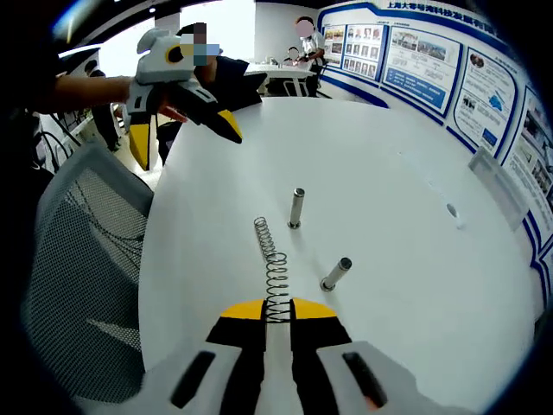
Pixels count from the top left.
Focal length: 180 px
Q: Say whether the point at (267,353) sits closer to the lens than the point at (423,245) does.
A: Yep.
Q: What's the range from the camera to the point at (144,156) (mm)?
A: 116 mm.
Q: Which is at less depth: the point at (368,273) or the point at (361,156)?
A: The point at (368,273).
Q: What's the range from the camera to the point at (338,277) (mm)?
A: 155 mm.
Q: How far is the point at (267,353) away from the point at (423,245) (mm)?
A: 270 mm.
